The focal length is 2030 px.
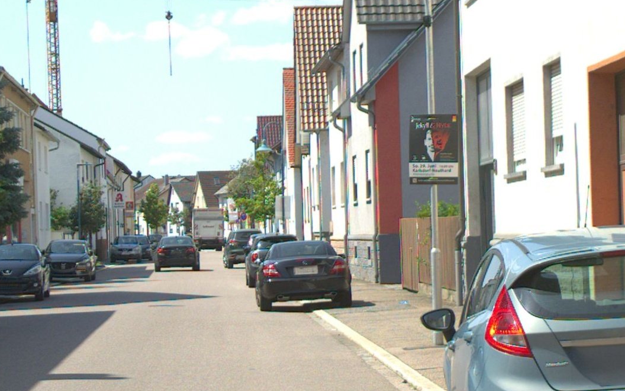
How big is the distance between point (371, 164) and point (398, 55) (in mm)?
6033

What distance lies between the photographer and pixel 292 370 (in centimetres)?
2239

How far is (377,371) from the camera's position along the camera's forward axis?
72.0 ft

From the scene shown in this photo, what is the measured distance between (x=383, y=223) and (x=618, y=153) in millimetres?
32546

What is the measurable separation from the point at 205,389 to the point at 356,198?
46126 mm

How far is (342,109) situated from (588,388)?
6290 centimetres

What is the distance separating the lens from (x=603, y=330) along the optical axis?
10.0 meters

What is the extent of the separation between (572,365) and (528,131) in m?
20.7

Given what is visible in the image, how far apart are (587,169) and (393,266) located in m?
27.2

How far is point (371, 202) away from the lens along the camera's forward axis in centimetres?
5945

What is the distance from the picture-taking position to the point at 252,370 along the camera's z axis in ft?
73.8

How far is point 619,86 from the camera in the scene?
23.2 m

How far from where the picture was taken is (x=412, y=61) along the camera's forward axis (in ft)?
169

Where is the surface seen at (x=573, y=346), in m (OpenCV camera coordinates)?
(1.28, 0.74, 10.05)

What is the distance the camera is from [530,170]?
1202 inches

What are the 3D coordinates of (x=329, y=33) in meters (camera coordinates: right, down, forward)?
(0.65, -5.95, 75.50)

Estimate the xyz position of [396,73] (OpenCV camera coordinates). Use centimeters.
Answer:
(222, -318, 5377)

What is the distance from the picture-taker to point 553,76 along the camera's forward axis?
27.4m
